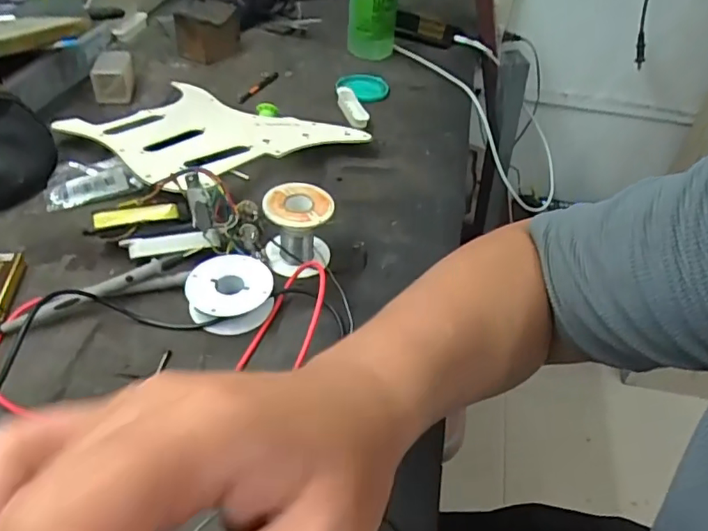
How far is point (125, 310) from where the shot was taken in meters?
0.401

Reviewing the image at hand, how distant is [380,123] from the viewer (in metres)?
0.635

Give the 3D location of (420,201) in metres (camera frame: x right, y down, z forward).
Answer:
(0.064, -0.061, 0.537)

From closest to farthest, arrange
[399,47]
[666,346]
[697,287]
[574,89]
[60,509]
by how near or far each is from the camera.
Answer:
[60,509] → [697,287] → [666,346] → [399,47] → [574,89]

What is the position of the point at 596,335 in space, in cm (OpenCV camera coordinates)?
(15.5, 4.5, 35.7)

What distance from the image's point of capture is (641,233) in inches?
12.81

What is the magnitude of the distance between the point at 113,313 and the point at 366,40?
1.751 ft

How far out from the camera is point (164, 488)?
132 millimetres

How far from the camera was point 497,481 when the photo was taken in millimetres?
1036

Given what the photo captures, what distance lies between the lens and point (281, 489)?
155 millimetres

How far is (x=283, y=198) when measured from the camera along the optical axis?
16.94 inches

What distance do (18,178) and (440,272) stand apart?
14.68 inches

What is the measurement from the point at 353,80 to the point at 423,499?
54.3cm

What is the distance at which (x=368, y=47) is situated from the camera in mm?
779

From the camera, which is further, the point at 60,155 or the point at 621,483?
the point at 621,483

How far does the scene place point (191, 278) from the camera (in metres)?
0.407

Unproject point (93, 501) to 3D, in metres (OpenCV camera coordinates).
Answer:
(-0.057, 0.052, 0.121)

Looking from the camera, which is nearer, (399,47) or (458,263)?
(458,263)

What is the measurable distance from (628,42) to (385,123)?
0.928 metres

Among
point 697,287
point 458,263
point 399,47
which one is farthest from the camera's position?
point 399,47

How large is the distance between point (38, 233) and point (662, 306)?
46.0 cm

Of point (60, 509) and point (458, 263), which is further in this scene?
point (458, 263)

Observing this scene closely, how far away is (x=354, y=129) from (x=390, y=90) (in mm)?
142
